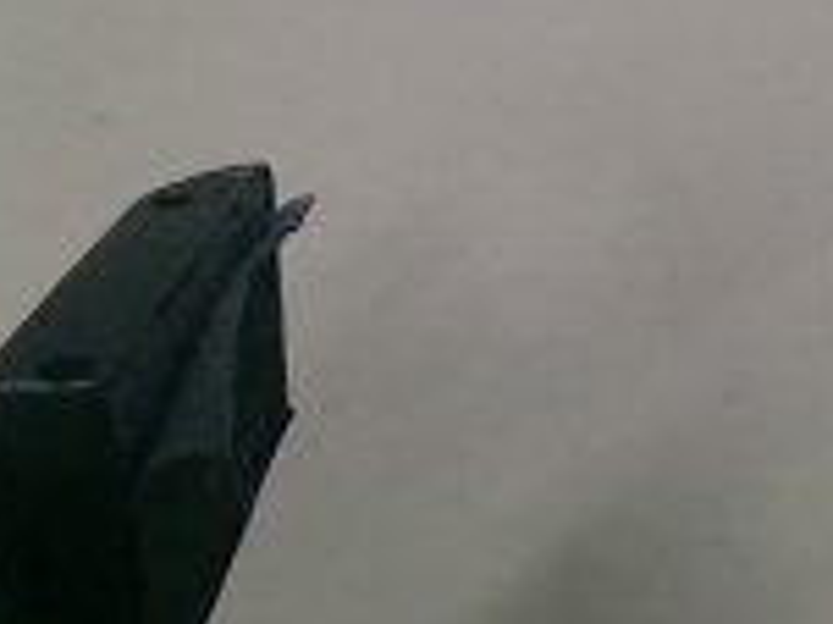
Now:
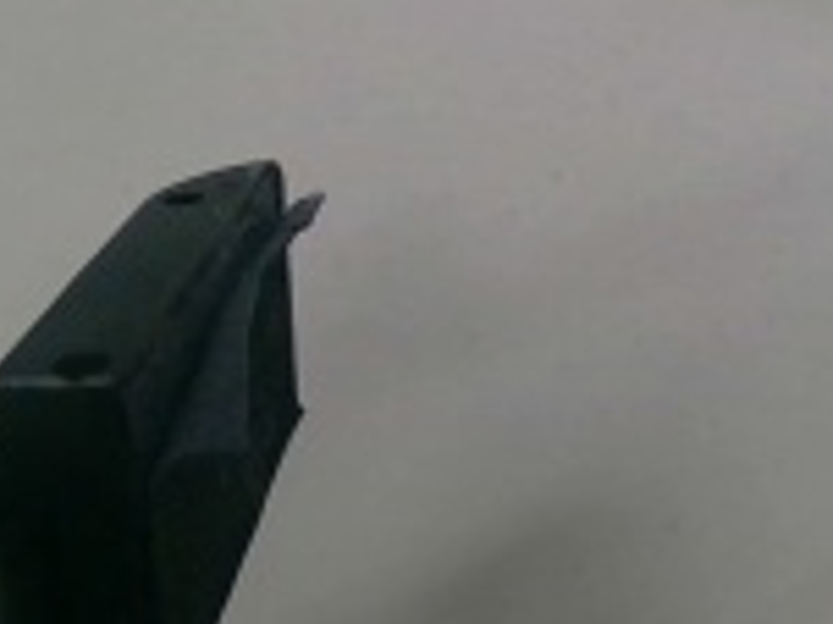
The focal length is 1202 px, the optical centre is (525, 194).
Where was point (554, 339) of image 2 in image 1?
[353, 600]
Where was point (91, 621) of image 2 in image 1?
on the gripper
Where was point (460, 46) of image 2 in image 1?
hidden
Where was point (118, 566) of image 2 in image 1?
on the gripper
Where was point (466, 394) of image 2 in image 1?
out of view
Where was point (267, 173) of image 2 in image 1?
on the gripper
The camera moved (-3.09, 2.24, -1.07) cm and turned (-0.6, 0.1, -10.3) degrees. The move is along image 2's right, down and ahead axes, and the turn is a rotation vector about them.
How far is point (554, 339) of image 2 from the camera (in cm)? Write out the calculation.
Same point in image 1: (353, 600)
Lens distortion: small
With the camera's turn undone = (353, 600) rotated by (0.6, -0.1, 10.3) degrees = (283, 549)
Disparity in x = 283 - 554 = -271 px
Pixels from centre = 283 - 525 = -242 px
Depth = (focal length * move right - pixels from centre * move ahead) / disparity = (1202 * (-3.09) - (-242) * (-1.07)) / (-271) = (-3714.18 - 258.94) / (-271) = -3973.12 / (-271) = 14.7 cm
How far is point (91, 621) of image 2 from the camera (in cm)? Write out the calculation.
Same point in image 1: it moves with the camera, so can't triangulate
Estimated depth: about 7.1 cm
